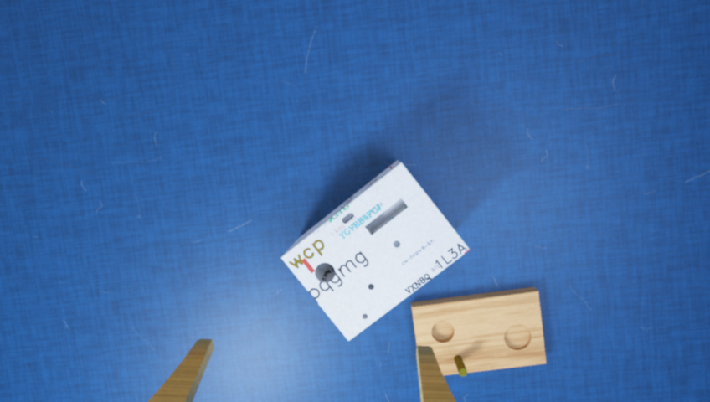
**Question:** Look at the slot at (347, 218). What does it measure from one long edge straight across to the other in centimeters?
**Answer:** approximately 0.5 cm

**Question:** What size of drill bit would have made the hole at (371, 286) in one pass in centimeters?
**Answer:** approximately 0.5 cm

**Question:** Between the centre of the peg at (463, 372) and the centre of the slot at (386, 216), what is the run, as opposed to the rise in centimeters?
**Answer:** approximately 14.4 cm

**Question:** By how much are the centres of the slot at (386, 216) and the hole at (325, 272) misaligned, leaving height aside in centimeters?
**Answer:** approximately 5.9 cm

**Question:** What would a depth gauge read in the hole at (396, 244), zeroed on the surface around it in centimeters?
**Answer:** approximately 0.5 cm

